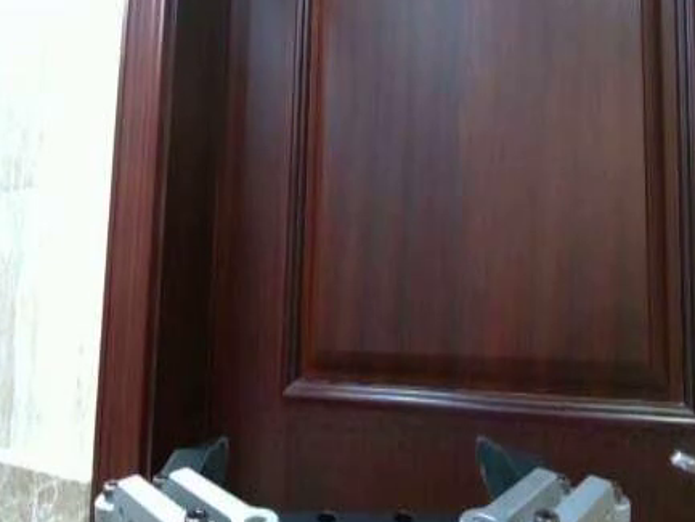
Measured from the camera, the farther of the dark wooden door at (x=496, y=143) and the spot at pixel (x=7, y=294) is the spot at pixel (x=7, y=294).
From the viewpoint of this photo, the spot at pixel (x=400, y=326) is 57.3 centimetres away.
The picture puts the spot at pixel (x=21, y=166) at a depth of 72.8 centimetres.
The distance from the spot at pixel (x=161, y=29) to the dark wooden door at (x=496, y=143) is 40.8 centimetres.
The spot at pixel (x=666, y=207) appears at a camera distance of 49.5 centimetres.
